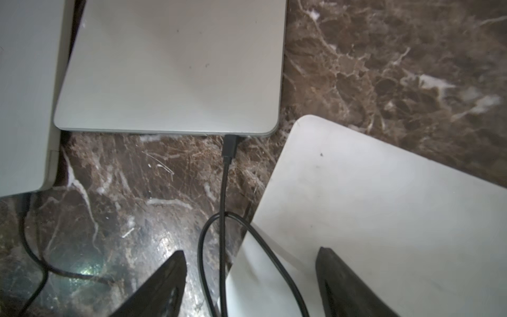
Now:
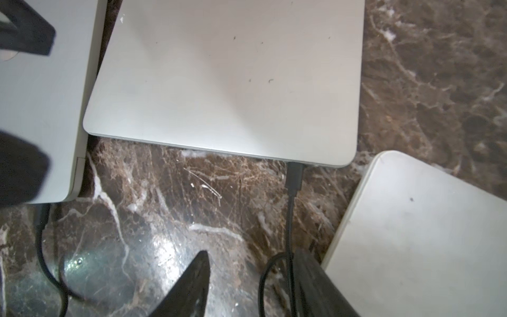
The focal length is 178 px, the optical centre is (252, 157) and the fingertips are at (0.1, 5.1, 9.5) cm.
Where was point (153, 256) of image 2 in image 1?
[118, 230]
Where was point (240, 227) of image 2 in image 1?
[189, 197]
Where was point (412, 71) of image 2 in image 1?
[333, 44]
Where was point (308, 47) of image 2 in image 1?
[238, 32]
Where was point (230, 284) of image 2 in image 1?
[182, 246]
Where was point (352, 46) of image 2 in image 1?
[276, 27]
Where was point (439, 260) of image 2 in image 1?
[342, 203]
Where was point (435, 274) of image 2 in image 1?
[338, 215]
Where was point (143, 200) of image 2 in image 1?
[109, 182]
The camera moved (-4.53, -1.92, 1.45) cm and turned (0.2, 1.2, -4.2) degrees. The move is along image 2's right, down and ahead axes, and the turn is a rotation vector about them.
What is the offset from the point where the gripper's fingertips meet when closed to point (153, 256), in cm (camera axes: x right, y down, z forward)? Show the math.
Match in image 1: (118, 230)
Lens distortion: small
With the camera's turn undone = (118, 230) rotated by (-0.2, -1.2, 4.2) degrees = (107, 222)
Shift in x = 107 - 153 = -46 px
Pixels from centre = 107 - 252 = -145 px
Depth = (focal length * move right - pixels from centre * move ahead) / shift = (178 * (-4.53) - (-145) * 1.45) / (-46) = (-806.34 - (-210.25)) / (-46) = -596.09 / (-46) = 13.0 cm
Right of the camera ~ -7.2 cm
Down from the camera ~ 6.7 cm
Offset = (right, down, depth) - fingertips = (-7.2, 6.7, 13.0) - (0.1, 5.1, 9.5) = (-7.3, 1.6, 3.5) cm
Would closing now pinch that exact spot? no
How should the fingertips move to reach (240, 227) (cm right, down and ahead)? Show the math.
Match in image 1: (189, 197)
Lens distortion: small
With the camera's turn undone = (189, 197) rotated by (-0.2, -1.2, 4.2) degrees = (182, 193)
Shift in x = 182 - 240 = -58 px
Pixels from centre = 182 - 252 = -70 px
Depth = (focal length * move right - pixels from centre * move ahead) / shift = (178 * (-4.53) - (-70) * 1.45) / (-58) = (-806.34 - (-101.5)) / (-58) = -704.84 / (-58) = 12.2 cm
Right of the camera ~ -0.8 cm
Down from the camera ~ 4.4 cm
Offset = (right, down, depth) - fingertips = (-0.8, 4.4, 12.2) - (0.1, 5.1, 9.5) = (-0.9, -0.7, 2.7) cm
Would closing now pinch that exact spot? no
